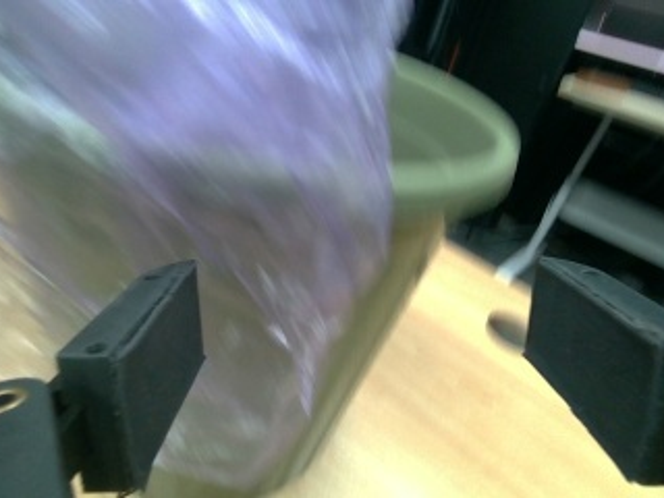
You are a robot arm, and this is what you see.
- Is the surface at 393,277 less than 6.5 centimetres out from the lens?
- nope
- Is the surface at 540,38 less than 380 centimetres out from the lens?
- yep
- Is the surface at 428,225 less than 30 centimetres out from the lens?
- yep
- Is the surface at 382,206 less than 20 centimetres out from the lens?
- yep
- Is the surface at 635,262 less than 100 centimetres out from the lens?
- nope
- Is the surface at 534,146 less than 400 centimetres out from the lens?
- yep
